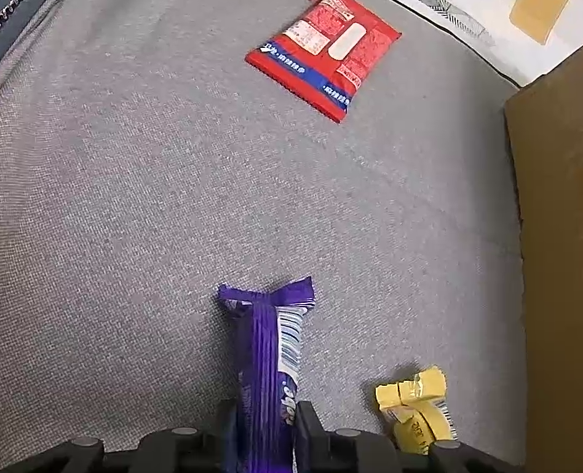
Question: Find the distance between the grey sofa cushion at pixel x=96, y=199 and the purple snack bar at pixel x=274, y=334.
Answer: About 9.4 cm, straight-line.

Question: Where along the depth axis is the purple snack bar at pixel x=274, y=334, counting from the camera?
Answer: It's about 15.2 cm away.

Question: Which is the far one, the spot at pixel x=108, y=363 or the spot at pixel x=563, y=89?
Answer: The spot at pixel x=563, y=89 is deeper.

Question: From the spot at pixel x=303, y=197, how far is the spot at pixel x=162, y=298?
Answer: Best guess: 8.9 cm.

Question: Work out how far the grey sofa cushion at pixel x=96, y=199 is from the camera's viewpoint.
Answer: Around 17.9 cm.

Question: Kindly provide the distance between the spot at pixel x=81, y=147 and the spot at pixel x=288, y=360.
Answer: That's roughly 12.9 cm.

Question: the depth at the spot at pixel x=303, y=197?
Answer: Roughly 22.7 cm.

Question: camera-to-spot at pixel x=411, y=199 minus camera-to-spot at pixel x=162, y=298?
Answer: By about 8.8 cm.

